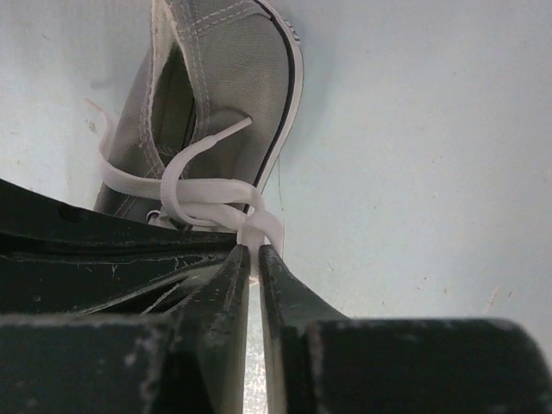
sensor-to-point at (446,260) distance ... 20 centimetres
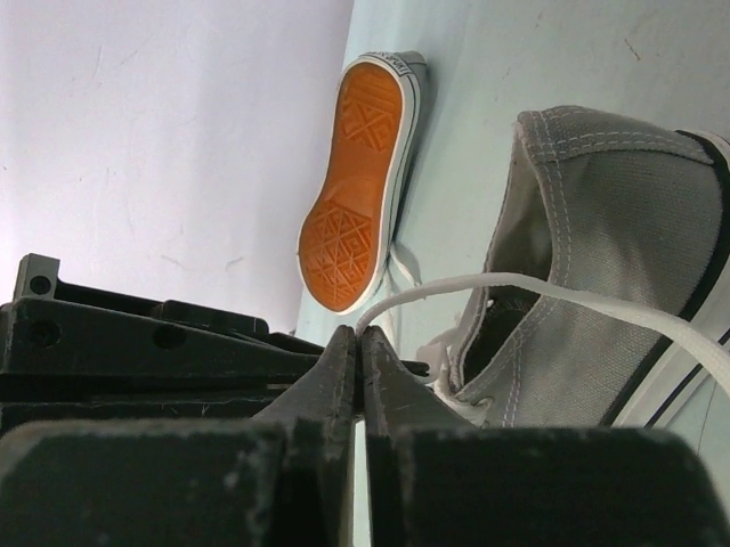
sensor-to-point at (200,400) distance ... 14 centimetres
